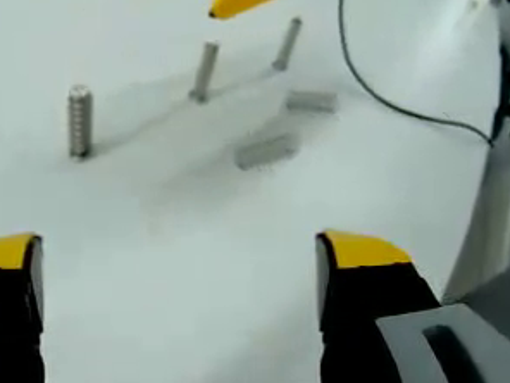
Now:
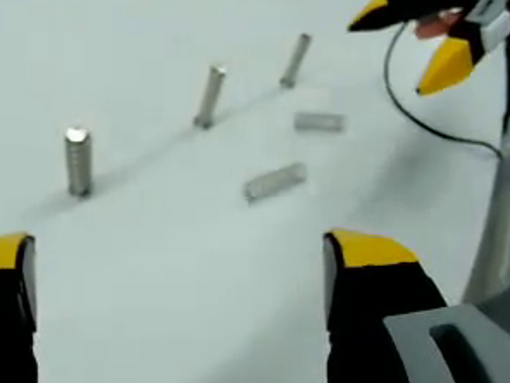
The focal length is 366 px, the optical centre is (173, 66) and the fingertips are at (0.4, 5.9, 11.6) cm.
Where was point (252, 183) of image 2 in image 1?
[245, 152]
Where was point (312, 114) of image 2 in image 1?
[303, 93]
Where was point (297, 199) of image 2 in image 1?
[288, 170]
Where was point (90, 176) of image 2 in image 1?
[90, 139]
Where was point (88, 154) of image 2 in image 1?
[89, 115]
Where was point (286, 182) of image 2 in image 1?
[278, 152]
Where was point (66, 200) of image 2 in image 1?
[66, 161]
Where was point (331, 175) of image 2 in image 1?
[322, 150]
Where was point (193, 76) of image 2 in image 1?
[189, 54]
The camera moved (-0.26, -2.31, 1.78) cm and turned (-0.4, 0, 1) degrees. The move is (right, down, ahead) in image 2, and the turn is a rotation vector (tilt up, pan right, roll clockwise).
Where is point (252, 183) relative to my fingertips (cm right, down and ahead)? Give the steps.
Same point in image 1: (245, 152)
Lens distortion: too large to triangulate
Estimated depth ≈ 24.6 cm
Right of the camera ≈ 5.6 cm
Down from the camera ≈ 8.3 cm
From the fingertips = (right, down, depth) − fingertips = (5.6, 8.3, 24.6) − (0.4, 5.9, 11.6) = (5.2, 2.4, 13.0) cm
Would the fingertips close on that exact spot? no
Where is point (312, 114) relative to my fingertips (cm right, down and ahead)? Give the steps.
Same point in image 1: (303, 93)
Lens distortion: too large to triangulate
Estimated depth ≈ 31.5 cm
Right of the camera ≈ 12.7 cm
Down from the camera ≈ 4.3 cm
From the fingertips = (right, down, depth) − fingertips = (12.7, 4.3, 31.5) − (0.4, 5.9, 11.6) = (12.3, -1.6, 19.9) cm
Would the fingertips close on that exact spot? no
